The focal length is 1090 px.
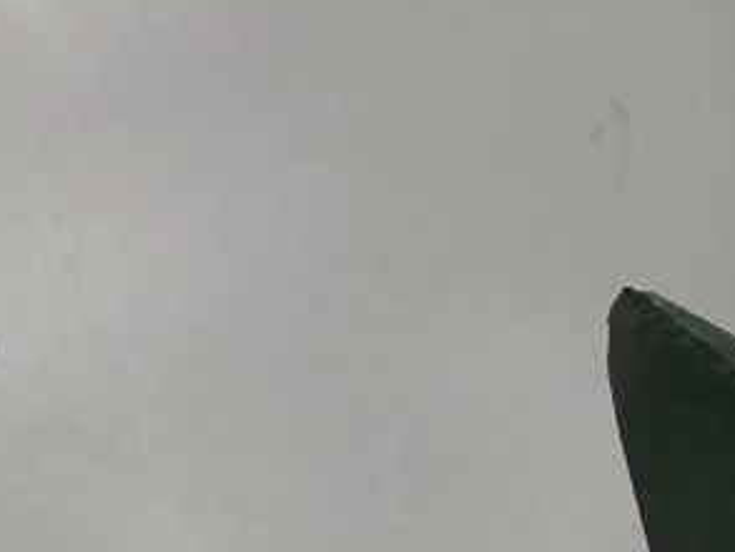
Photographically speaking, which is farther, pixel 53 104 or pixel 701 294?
pixel 701 294

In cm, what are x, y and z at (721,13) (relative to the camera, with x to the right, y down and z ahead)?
(15.0, -11.2, 46.5)

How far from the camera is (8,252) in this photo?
0.29 m

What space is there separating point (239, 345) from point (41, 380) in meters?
0.07

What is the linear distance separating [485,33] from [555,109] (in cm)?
5.1

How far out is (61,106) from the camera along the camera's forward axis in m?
0.29

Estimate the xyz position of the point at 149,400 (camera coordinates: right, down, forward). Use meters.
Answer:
(-0.068, 0.038, 0.335)

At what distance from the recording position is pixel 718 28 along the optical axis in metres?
0.47

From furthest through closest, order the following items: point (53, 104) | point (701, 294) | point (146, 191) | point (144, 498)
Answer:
point (701, 294) > point (144, 498) > point (146, 191) > point (53, 104)

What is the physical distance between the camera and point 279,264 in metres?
0.35

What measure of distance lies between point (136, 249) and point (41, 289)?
0.100ft

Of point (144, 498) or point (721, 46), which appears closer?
point (144, 498)

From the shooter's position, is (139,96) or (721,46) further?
(721,46)

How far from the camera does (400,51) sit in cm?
35.9

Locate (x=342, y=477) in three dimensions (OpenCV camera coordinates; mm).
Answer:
(-10, 72, 398)

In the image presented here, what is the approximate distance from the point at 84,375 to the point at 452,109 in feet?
0.51

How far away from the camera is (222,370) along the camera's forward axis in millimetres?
350

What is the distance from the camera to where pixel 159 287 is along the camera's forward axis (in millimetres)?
325

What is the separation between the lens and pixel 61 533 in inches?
12.96

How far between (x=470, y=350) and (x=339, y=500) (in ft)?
0.25

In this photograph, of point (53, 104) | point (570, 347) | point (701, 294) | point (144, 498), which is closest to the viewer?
point (53, 104)

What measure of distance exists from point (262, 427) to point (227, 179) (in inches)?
3.48

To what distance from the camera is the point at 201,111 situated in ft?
1.04
